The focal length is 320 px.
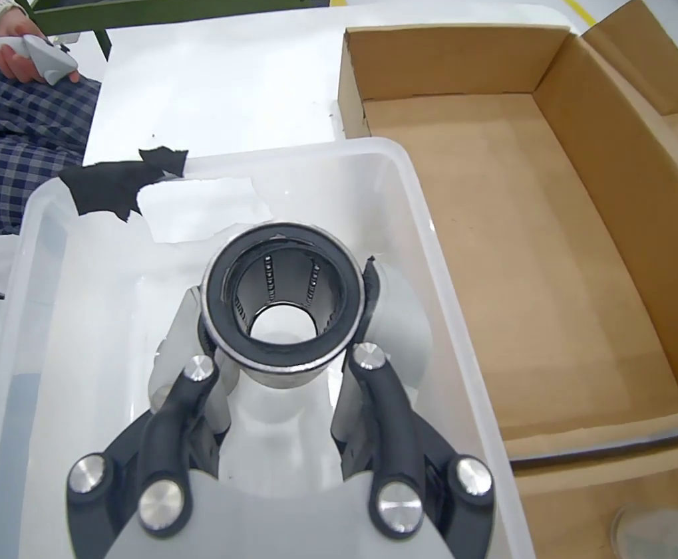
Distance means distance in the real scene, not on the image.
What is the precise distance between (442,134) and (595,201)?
0.14 meters

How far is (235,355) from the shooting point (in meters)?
0.09

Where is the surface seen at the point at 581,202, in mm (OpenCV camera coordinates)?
(208, -66, 292)

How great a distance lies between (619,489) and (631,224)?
0.19 m

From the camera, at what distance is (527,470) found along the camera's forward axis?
0.469ft

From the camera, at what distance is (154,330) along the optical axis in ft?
0.70

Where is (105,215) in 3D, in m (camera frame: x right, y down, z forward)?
(-0.135, -0.037, 0.166)

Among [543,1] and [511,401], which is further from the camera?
[543,1]

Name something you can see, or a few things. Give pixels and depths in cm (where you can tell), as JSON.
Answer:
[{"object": "metal sleeve", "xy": [280, 361], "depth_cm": 9.3}, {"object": "clear tub", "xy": [460, 348]}, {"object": "torn black tape scrap", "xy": [112, 181], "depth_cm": 15.0}]

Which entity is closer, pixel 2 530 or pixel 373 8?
pixel 2 530

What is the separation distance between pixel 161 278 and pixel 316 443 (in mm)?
163

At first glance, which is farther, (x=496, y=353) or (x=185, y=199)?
(x=496, y=353)

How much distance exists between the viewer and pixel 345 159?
16.9cm

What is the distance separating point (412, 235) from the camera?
0.518 ft

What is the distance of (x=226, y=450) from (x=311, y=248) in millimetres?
153

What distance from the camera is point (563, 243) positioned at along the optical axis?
0.892 feet

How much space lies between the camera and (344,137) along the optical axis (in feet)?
1.01

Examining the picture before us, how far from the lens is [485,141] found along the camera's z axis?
313mm
